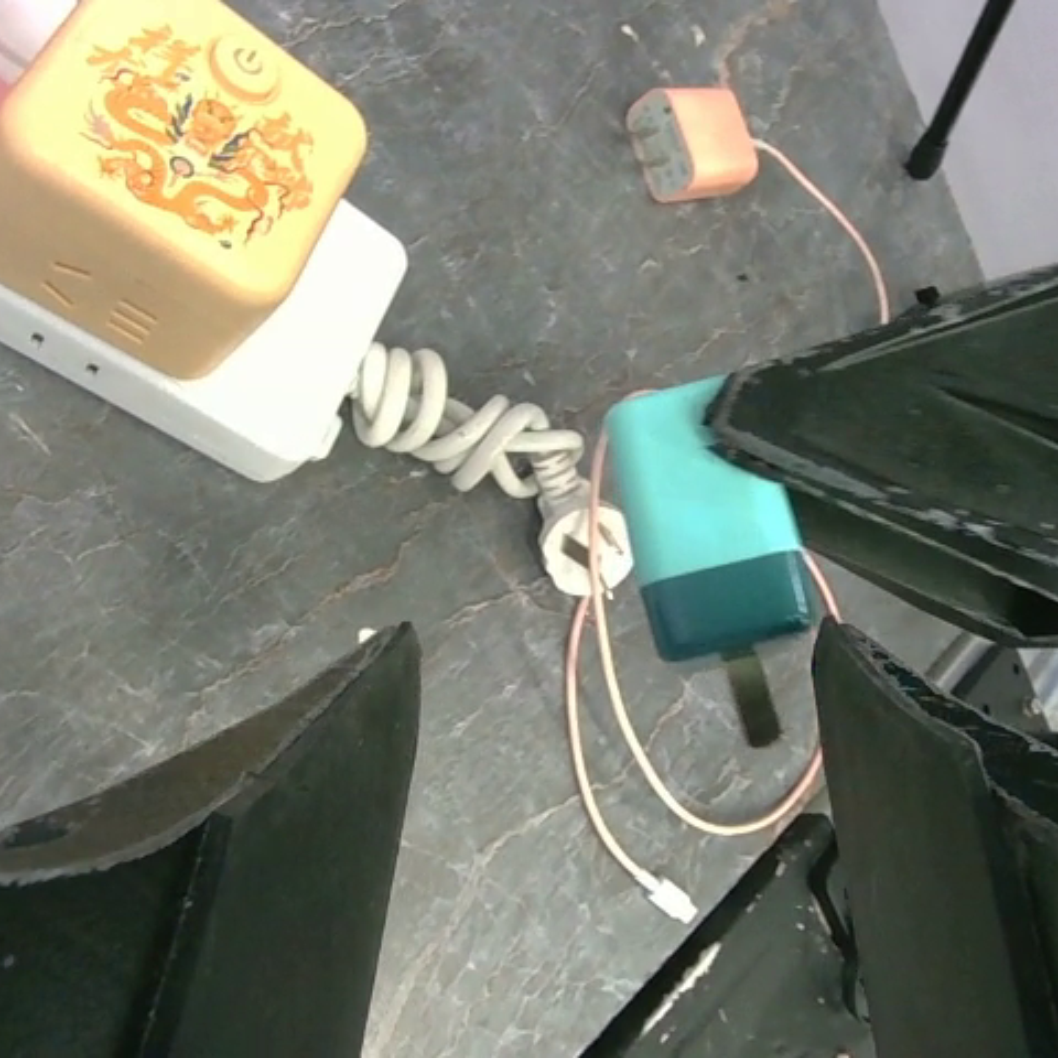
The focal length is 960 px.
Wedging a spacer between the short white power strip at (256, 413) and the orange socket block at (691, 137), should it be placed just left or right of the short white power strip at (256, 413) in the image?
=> Right
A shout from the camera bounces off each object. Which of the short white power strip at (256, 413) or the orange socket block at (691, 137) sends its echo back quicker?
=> The short white power strip
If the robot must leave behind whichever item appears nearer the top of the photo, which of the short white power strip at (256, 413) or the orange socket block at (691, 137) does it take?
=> The short white power strip
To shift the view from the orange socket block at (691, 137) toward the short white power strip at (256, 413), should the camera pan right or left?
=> Left
